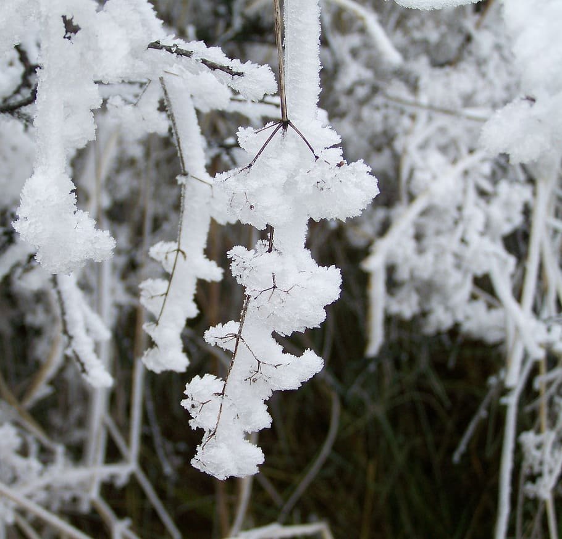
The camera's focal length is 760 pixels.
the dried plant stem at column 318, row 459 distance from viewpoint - 524 mm
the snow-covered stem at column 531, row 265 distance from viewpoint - 415 mm
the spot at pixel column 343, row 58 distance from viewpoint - 490 mm
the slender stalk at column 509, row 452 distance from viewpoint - 398 mm
